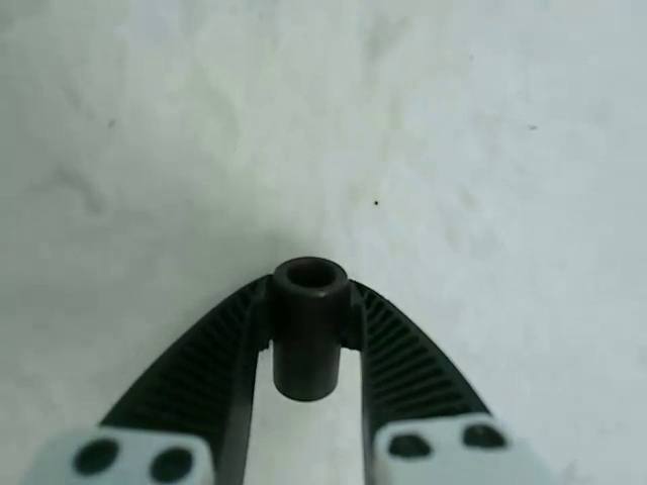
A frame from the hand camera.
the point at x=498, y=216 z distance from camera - 0.135 m
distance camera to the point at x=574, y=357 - 0.145 m
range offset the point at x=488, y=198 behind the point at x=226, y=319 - 0.023 m
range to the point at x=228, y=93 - 0.122 m
